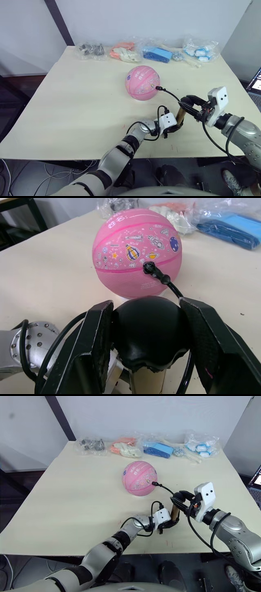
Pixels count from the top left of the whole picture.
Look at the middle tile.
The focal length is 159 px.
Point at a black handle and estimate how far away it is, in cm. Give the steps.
Position in the image: (149, 329)
Edges: (113, 342), (187, 326)
Size in the image = sqrt((187 - 113)**2 + (342 - 326)**2) = 76 px
Physical size ~ 4.0 cm
Distance = focal length * physical size / size in the image = 159 * 4.0 / 76 = 8.4 cm
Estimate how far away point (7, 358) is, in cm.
19.6
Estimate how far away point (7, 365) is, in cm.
19.3
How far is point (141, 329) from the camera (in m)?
0.077
